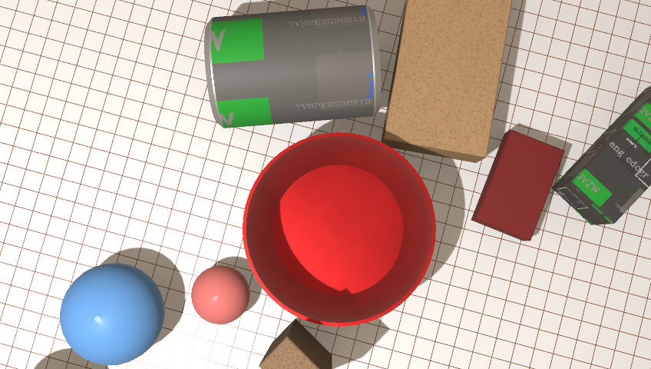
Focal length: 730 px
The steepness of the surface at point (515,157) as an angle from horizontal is 0°.
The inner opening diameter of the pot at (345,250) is 118 millimetres.
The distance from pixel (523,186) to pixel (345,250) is 131 millimetres.
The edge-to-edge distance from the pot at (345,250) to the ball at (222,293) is 17 millimetres.
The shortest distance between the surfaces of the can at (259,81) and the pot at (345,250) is 14 millimetres.
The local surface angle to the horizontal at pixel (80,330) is 23°.
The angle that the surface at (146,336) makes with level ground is 62°.
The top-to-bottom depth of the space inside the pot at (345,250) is 56 millimetres.
